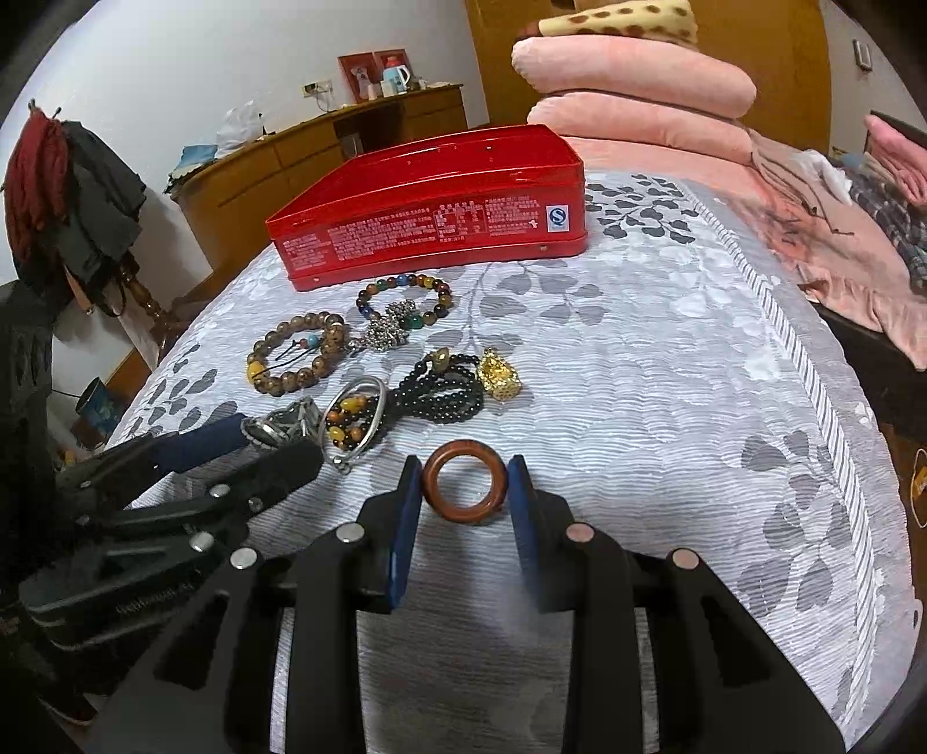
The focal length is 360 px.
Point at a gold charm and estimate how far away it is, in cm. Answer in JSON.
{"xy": [500, 374], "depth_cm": 16.2}
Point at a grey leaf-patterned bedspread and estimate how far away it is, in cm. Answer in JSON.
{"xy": [667, 406], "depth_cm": 14.0}
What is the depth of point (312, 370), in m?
0.189
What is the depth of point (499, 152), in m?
0.366
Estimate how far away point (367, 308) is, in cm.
22.3
